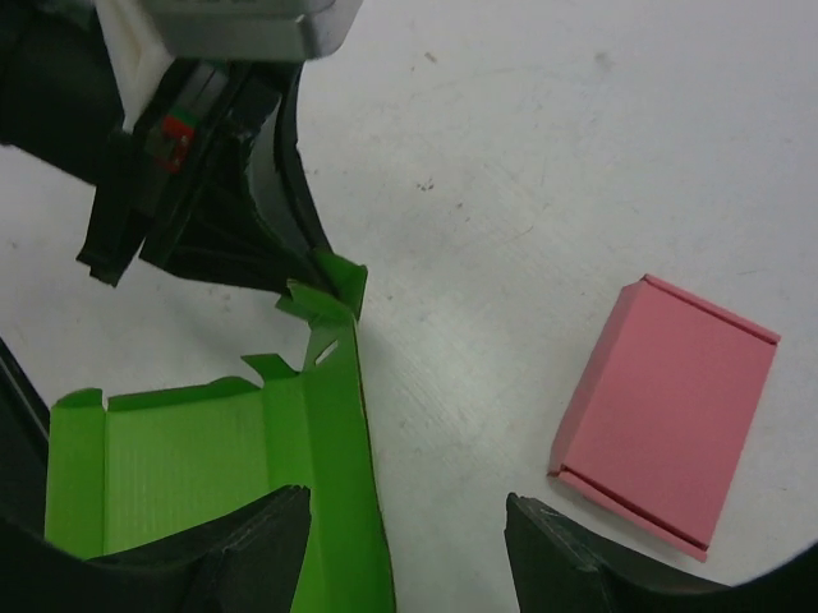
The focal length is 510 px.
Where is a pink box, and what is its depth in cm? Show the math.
Position in the image: (655, 427)
Endpoints: (622, 515), (715, 306)
Size in pixels = sqrt((715 - 622)**2 + (515 - 306)**2) = 229 px
True size ~ 12.1 cm
Depth = focal length * true size / size in pixels = 510 * 12.1 / 229 = 26.9 cm
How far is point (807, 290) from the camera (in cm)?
29.7
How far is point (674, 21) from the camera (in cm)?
33.8
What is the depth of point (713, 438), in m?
0.253
